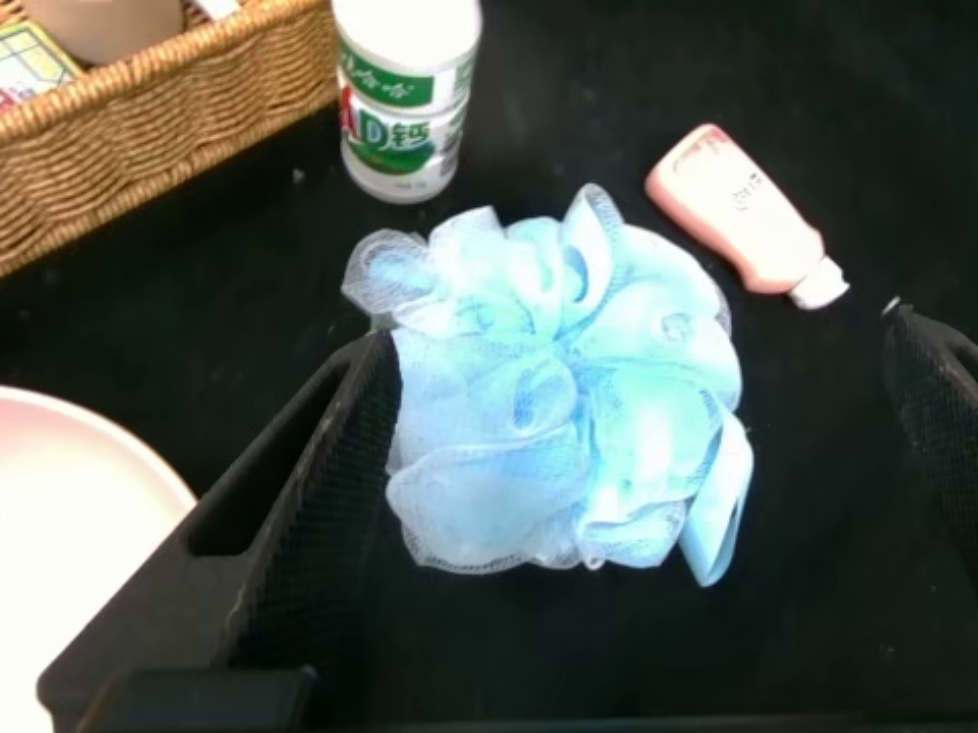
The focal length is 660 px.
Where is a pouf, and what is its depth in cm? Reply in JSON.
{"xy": [559, 408], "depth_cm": 19.6}
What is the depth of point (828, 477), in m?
0.328
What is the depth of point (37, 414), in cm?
18.0
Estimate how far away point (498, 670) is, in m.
0.250
